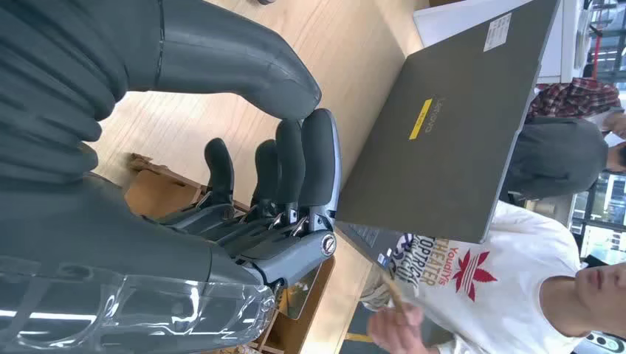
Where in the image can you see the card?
[393,294]

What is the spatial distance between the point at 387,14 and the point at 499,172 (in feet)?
1.16

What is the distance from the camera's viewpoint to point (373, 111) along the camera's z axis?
0.55 m

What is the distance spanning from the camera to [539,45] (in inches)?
13.98

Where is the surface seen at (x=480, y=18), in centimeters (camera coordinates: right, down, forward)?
(28.5, -27.7, 53.3)

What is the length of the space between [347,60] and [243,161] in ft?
0.76

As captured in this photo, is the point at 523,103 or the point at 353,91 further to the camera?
the point at 353,91

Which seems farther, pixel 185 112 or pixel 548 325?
pixel 548 325

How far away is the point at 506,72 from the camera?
373mm

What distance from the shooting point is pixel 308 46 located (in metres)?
0.42

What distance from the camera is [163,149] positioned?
304 mm

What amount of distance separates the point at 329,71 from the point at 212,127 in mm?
202

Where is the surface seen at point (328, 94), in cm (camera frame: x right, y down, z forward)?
(2.5, -12.7, 46.1)

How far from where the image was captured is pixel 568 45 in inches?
19.93

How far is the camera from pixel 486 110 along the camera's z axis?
1.217 feet

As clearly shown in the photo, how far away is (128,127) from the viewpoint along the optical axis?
27.7cm

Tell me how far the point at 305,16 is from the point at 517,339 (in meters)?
0.73
